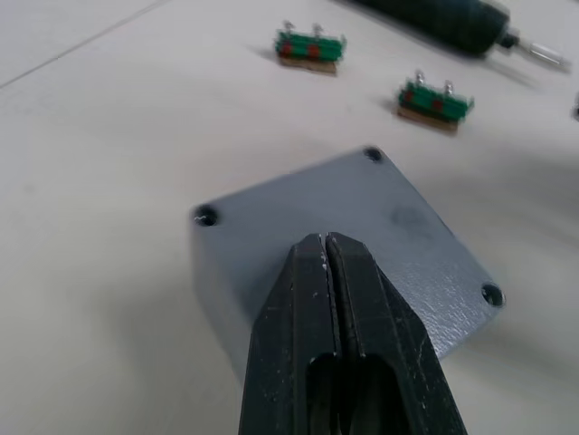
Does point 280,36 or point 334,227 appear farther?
point 280,36

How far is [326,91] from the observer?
23.3cm

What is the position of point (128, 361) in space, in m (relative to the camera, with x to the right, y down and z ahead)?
(-0.055, 0.049, 0.120)

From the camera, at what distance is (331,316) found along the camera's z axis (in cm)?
6.5

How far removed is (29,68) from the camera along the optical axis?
0.19 meters

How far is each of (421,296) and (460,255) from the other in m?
0.03

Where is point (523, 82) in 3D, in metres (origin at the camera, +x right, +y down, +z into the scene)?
(0.200, -0.114, 0.302)

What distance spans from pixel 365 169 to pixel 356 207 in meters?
0.02

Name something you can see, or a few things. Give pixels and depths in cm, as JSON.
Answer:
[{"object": "rigid lid", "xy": [362, 217], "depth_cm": 11.7}]

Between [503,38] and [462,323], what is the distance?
0.28 metres

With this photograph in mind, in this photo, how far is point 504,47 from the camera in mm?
287

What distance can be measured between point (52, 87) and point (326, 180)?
157mm

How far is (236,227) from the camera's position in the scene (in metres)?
0.11

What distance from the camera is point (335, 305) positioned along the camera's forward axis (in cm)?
6.9

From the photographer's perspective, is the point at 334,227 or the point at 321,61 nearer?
the point at 334,227

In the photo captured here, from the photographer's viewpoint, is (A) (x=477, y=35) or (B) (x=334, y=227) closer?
(B) (x=334, y=227)

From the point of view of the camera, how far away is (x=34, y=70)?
18.6cm

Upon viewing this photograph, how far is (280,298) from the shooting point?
0.07 m
